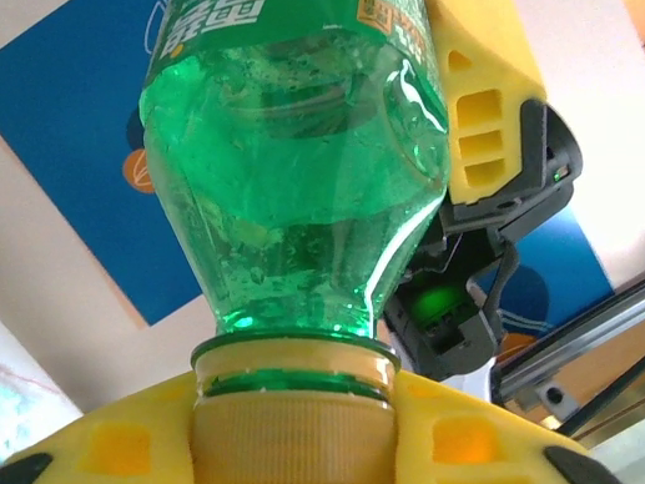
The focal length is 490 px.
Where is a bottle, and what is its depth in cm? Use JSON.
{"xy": [293, 115], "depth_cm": 7.6}
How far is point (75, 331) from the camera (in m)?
0.714
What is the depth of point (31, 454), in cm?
6.3
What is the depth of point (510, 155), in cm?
12.6
